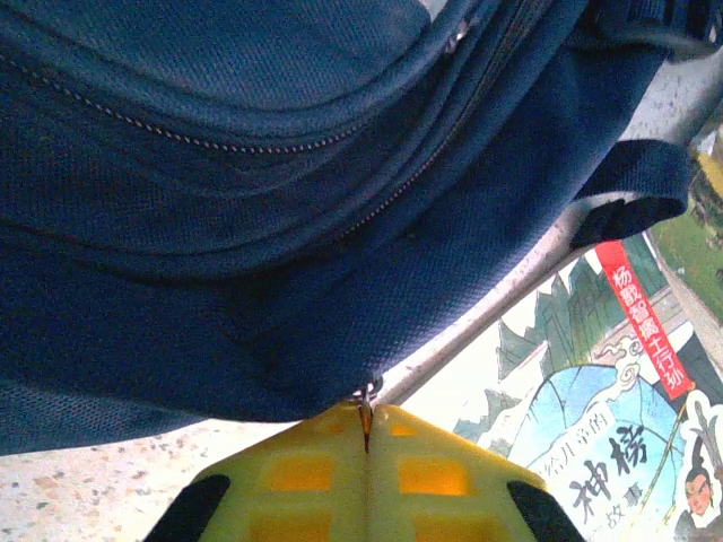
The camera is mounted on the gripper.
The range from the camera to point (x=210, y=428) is 14 centimeters.
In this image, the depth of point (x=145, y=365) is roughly 11 centimeters.
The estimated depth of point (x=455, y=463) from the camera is 7 centimeters.
